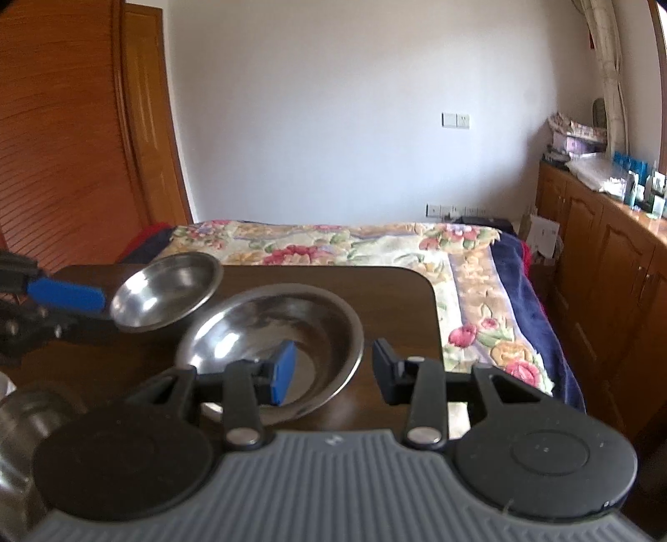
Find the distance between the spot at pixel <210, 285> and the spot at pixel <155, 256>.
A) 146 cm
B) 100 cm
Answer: B) 100 cm
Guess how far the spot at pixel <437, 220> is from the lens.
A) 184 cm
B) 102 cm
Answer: A) 184 cm
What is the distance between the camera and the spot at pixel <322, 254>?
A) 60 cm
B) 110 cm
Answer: B) 110 cm
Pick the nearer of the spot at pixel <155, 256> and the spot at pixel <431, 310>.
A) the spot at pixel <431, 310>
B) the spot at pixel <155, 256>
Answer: A) the spot at pixel <431, 310>
